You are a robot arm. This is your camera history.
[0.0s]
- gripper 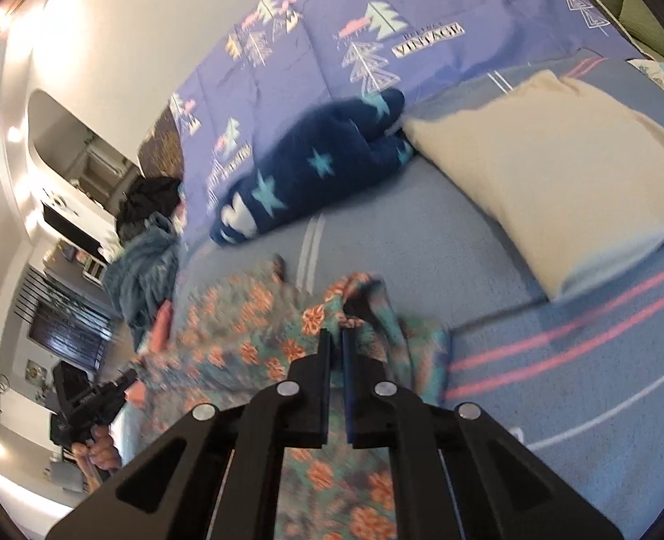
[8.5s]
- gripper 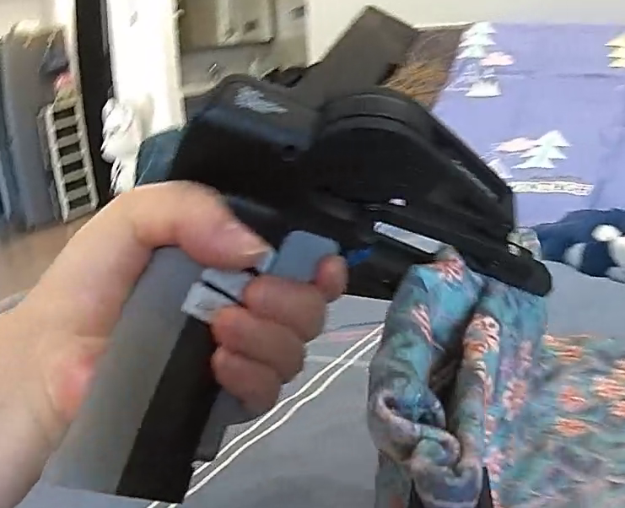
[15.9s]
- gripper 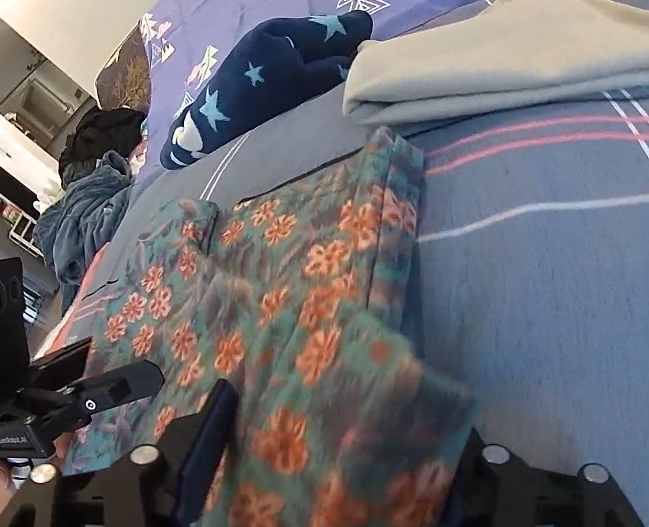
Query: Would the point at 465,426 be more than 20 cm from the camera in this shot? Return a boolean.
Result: false
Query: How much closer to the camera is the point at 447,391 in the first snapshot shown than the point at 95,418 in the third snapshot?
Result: 4.8 cm
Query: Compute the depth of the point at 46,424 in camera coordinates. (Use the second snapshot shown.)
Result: 12.9 cm
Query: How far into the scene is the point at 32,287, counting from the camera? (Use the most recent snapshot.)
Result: 358.3 cm
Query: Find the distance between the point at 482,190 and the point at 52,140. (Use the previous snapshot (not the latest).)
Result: 464.1 cm
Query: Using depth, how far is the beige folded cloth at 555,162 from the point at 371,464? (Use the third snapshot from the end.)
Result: 20.5 cm
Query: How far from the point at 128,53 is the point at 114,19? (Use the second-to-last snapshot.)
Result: 36.5 cm
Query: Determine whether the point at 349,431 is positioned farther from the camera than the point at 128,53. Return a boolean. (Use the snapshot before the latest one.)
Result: false
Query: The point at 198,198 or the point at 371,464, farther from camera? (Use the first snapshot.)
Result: the point at 198,198
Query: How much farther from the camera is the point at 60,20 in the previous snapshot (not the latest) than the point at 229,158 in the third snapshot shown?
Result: 354.4 cm
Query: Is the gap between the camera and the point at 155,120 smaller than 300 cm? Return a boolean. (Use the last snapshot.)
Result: true
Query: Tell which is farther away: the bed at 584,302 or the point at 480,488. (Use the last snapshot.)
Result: the bed at 584,302
